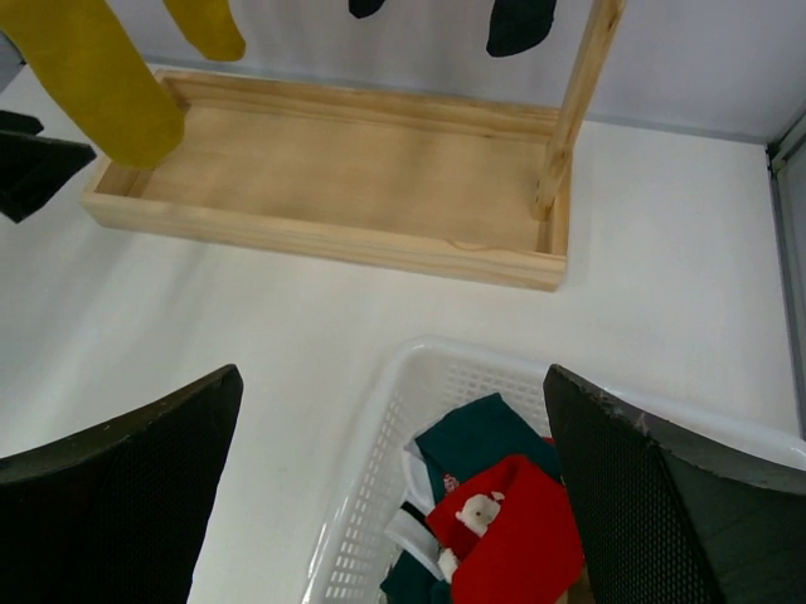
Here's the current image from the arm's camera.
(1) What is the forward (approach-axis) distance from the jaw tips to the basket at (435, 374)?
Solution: 15 centimetres.
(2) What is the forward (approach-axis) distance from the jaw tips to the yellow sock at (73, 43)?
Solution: 29 centimetres.
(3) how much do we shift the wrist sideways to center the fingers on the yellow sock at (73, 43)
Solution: 23 centimetres to the left.
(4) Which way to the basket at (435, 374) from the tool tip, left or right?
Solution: Right.
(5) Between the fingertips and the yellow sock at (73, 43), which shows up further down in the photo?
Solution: The fingertips.
